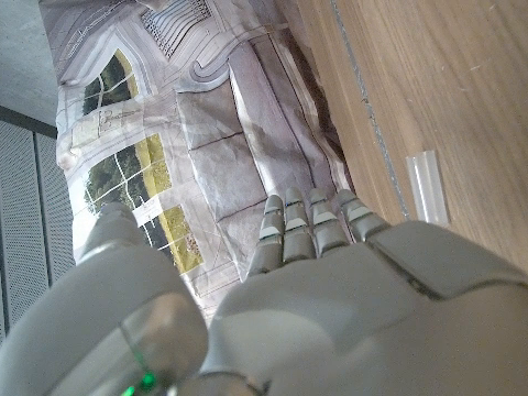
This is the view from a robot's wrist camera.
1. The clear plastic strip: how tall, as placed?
approximately 18 millimeters
